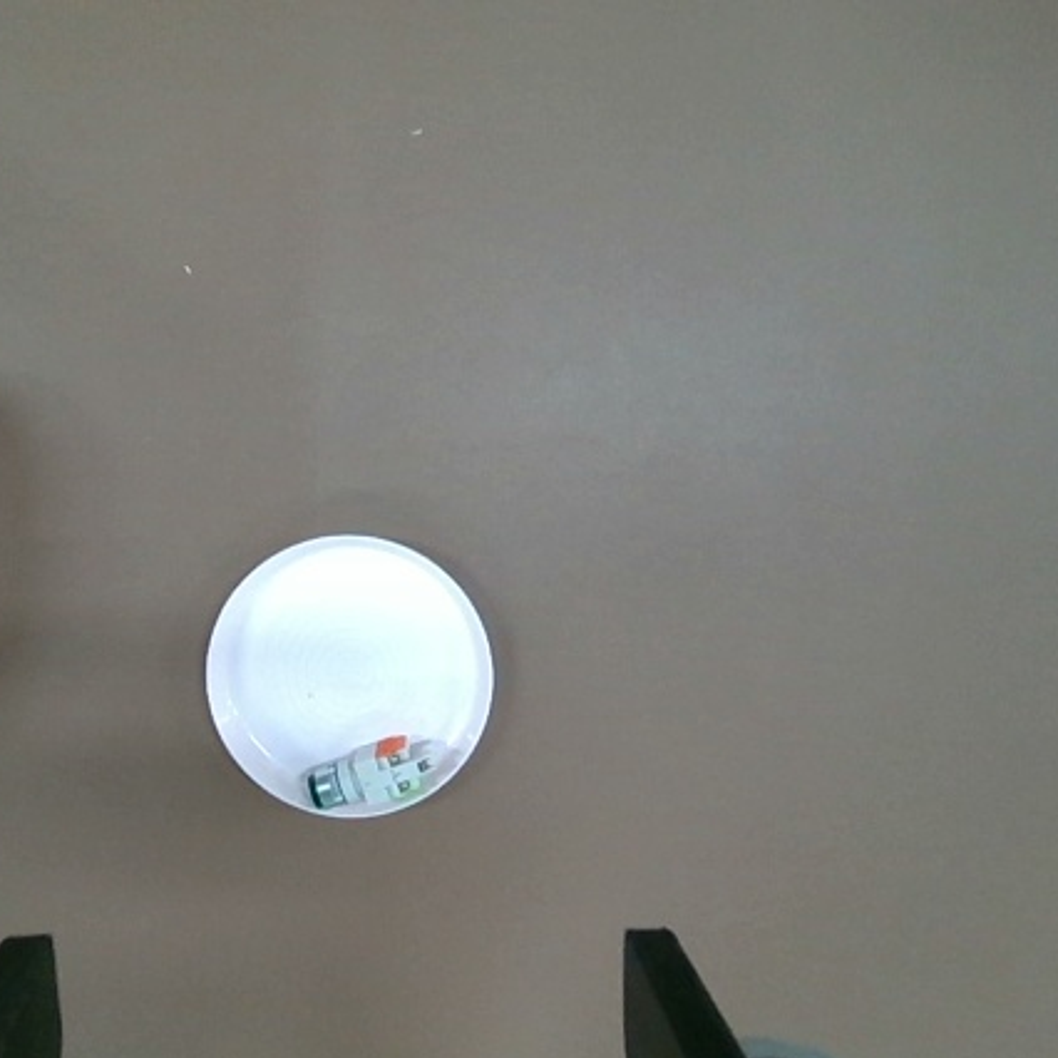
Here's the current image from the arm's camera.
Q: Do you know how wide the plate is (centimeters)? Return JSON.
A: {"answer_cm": 18.5}
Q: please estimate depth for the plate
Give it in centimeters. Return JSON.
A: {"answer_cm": 63.1}
